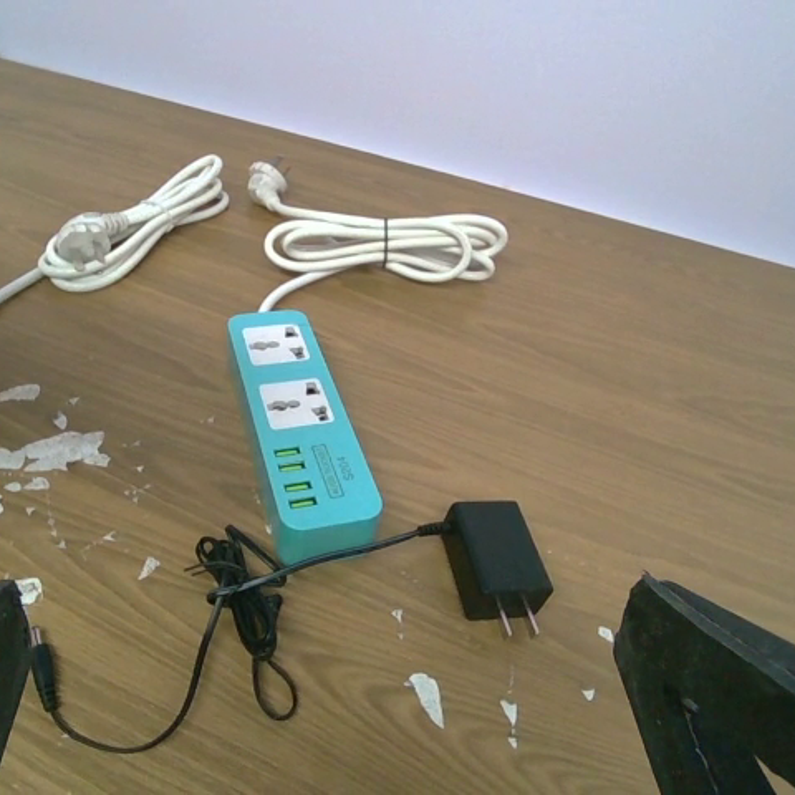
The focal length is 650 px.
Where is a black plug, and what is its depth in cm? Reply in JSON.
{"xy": [494, 558], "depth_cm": 28.7}
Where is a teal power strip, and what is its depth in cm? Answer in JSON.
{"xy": [322, 497], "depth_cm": 29.8}
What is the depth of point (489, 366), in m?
0.426
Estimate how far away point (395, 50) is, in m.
0.601
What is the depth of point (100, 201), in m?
0.534
